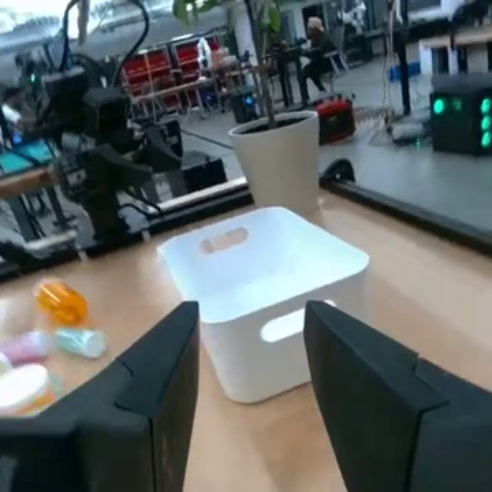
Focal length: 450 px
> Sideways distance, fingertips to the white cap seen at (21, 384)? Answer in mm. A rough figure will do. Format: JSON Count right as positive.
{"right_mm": -153}
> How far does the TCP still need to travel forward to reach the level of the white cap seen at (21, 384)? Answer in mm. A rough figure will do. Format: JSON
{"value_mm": 169}
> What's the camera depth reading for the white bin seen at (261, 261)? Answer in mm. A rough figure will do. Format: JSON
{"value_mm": 506}
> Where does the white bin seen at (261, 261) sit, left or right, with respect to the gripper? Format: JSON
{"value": "right"}
